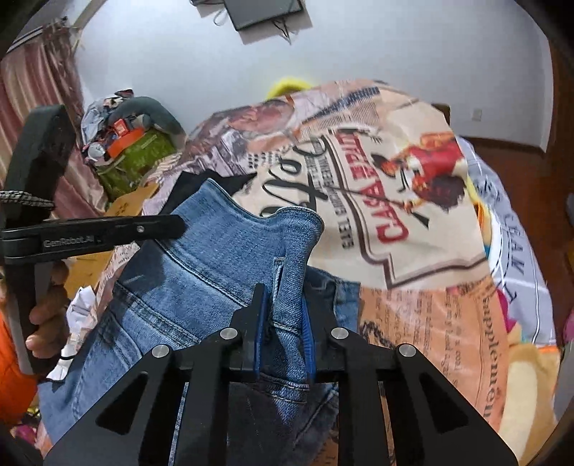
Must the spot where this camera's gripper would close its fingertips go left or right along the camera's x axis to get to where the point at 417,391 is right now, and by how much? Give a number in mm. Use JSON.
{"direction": "right", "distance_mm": 41}

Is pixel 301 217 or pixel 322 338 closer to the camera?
pixel 322 338

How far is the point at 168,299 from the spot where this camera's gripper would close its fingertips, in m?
0.081

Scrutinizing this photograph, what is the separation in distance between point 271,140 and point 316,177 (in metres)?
0.300

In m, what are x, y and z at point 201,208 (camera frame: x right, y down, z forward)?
(-0.069, -0.025, 0.185)

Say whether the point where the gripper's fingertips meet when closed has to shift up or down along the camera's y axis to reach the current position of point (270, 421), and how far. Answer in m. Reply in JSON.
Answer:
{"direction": "down", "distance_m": 0.057}

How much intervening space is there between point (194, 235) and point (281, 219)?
0.236 feet

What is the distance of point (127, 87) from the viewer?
3.799 feet

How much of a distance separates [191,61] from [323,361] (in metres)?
1.667

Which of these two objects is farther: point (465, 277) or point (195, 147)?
point (195, 147)

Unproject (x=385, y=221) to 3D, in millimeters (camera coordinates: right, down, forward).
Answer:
(117, -18, 228)

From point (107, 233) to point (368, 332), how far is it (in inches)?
8.67

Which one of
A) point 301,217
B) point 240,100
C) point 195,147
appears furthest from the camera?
point 240,100

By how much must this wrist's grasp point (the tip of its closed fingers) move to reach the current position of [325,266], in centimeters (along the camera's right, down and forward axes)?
(4.9, -0.5, 11.1)

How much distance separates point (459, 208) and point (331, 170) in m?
0.198

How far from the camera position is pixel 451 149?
25.7 cm

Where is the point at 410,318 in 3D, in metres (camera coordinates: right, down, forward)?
(0.129, 0.080, 0.183)

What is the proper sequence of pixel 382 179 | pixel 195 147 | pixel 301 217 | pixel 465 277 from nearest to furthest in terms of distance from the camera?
pixel 301 217 < pixel 465 277 < pixel 382 179 < pixel 195 147

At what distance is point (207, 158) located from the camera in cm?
58.9

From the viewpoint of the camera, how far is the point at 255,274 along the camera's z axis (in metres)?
0.140

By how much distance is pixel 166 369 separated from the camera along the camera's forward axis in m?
0.057

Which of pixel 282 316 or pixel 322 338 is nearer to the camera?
pixel 322 338

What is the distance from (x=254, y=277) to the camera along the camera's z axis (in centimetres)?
13.8

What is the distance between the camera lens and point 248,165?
21.19 inches

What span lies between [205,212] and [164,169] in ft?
3.027

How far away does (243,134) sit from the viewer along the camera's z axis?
22.05 inches

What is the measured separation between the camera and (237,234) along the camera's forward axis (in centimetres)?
16.2
